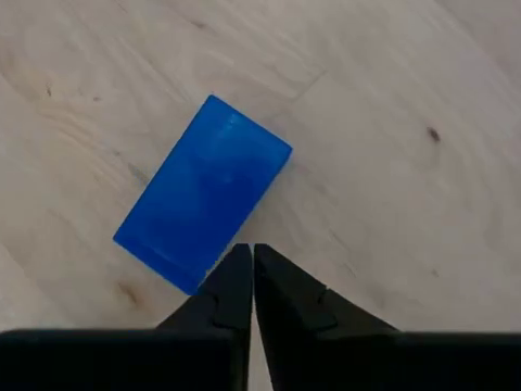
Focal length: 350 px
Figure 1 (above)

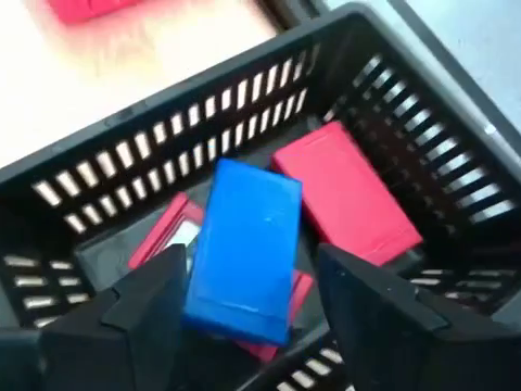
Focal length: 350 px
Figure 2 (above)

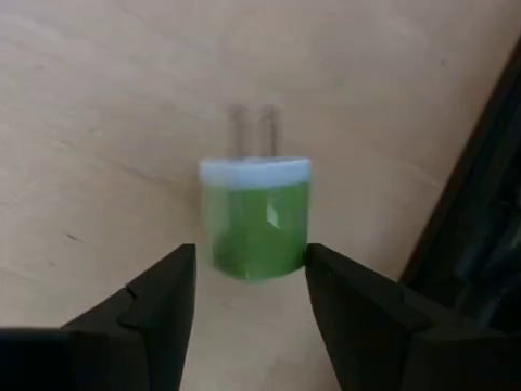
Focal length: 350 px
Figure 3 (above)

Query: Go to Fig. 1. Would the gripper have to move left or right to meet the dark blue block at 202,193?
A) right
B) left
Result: B)
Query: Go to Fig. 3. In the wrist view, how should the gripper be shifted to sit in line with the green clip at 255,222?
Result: 0.1 cm right, then 1.3 cm up
